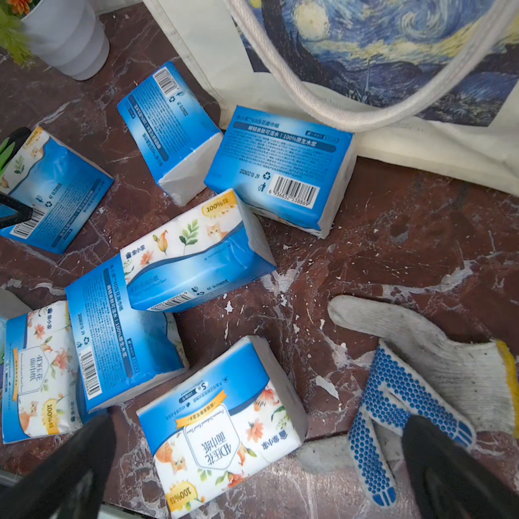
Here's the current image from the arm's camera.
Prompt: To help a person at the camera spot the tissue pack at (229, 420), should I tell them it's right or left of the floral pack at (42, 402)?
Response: right

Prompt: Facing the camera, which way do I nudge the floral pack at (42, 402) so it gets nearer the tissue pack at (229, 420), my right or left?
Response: left

